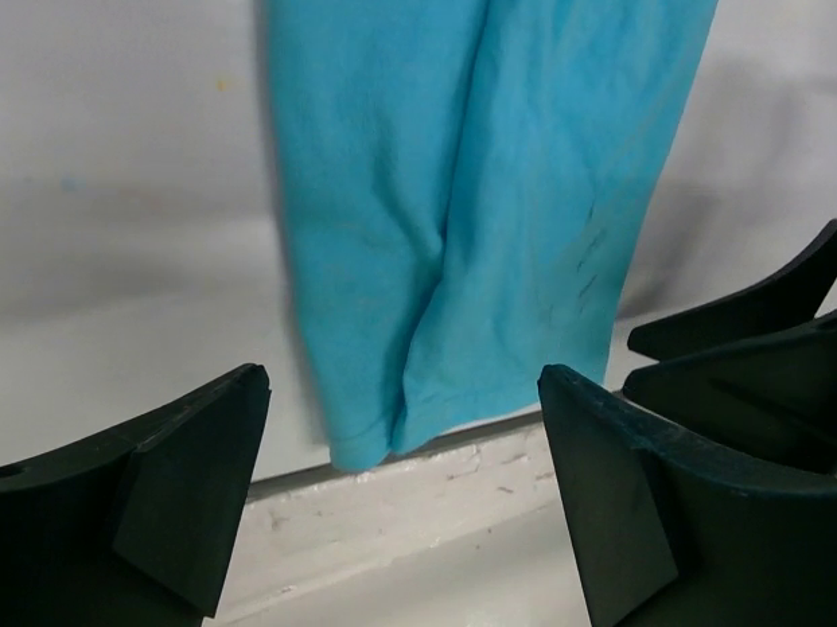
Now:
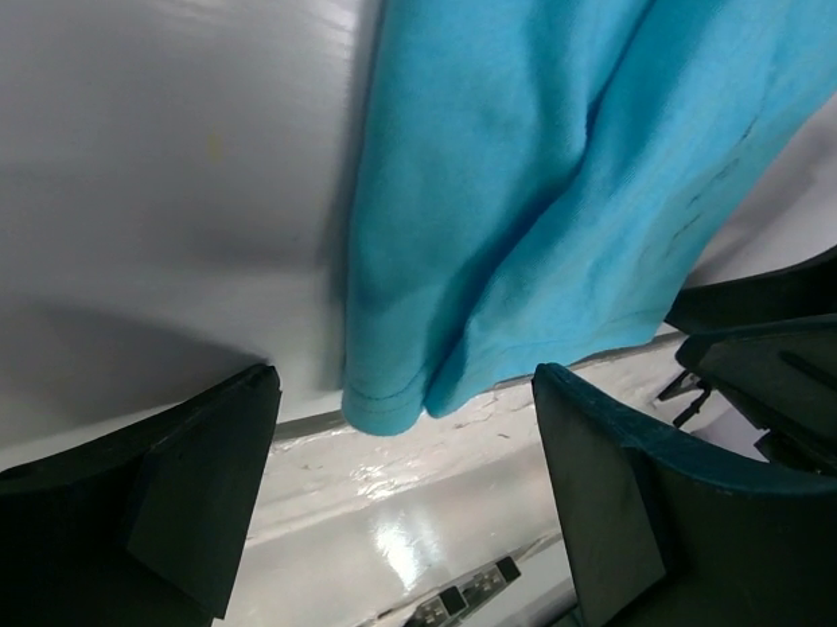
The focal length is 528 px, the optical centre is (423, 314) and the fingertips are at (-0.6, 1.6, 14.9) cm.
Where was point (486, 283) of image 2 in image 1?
[409, 347]
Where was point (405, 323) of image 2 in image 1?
[353, 381]
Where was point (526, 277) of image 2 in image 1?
[434, 337]
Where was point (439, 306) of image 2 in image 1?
[384, 371]
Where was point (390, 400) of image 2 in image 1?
[356, 439]
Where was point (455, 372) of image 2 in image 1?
[404, 415]
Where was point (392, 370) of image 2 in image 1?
[351, 415]
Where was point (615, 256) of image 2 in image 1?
[508, 316]
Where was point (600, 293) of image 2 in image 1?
[513, 345]
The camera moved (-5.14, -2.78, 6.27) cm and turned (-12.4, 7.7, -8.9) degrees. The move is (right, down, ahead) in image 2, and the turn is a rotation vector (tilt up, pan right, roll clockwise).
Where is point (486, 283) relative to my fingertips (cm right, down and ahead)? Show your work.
Match in image 1: (409, 347)
Lens distortion: small
Corrected for the turn = (409, 347) rotated by (12.4, -7.7, 8.9) degrees = (341, 224)
Parallax in x = 341 − 486 = -145 px
Pixels from centre = 341 − 423 = -82 px
Depth = (focal length × move right − pixels from centre × move ahead) / parallax = (528 × (-5.14) − (-82) × 6.27) / (-145) = (-2713.92 − (-514.14)) / (-145) = -2199.78 / (-145) = 15.2 cm
Right of the camera = (x − centre x) × depth / focal length = (486 − 423) × 15.2 / 528 = 1.8 cm
Down from the camera = (y − centre y) × depth / focal length = (283 − 314) × 15.2 / 528 = -0.9 cm
From the fingertips = (right, down, depth) − fingertips = (1.8, -0.9, 15.2) − (-0.6, 1.6, 14.9) = (2.4, -2.5, 0.3) cm
Between the fingers? no
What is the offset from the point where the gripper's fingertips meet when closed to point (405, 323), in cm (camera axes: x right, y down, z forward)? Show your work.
Match in image 1: (353, 381)
Lens distortion: small
Corrected for the turn = (353, 381) rotated by (12.4, -7.7, 8.9) degrees = (278, 249)
Parallax in x = 278 − 405 = -127 px
Pixels from centre = 278 − 423 = -145 px
Depth = (focal length × move right − pixels from centre × move ahead) / parallax = (528 × (-5.14) − (-145) × 6.27) / (-127) = (-2713.92 − (-909.15)) / (-127) = -1804.77 / (-127) = 14.2 cm
Right of the camera = (x − centre x) × depth / focal length = (405 − 423) × 14.2 / 528 = -0.5 cm
Down from the camera = (y − centre y) × depth / focal length = (323 − 314) × 14.2 / 528 = 0.2 cm
From the fingertips = (right, down, depth) − fingertips = (-0.5, 0.2, 14.2) − (-0.6, 1.6, 14.9) = (0.1, -1.4, -0.7) cm
Between the fingers? maybe
